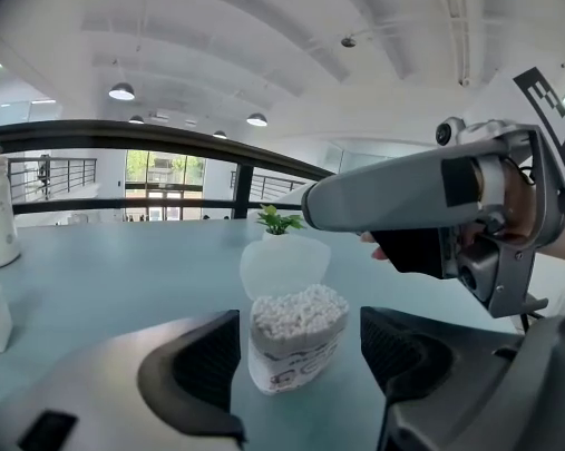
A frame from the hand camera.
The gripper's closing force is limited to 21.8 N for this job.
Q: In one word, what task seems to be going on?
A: Grasping
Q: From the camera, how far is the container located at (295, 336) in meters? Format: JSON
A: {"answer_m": 0.08}
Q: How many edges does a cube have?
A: A cube has twelve edges.
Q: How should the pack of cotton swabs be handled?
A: Grip it gently by its sides and keep it upright so the swabs don't spill.
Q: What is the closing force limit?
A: 21.8 N
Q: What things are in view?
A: Cotton swab pack, potted plant, table, railing, ceiling lamps
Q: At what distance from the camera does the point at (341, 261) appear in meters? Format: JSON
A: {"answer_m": 0.37}
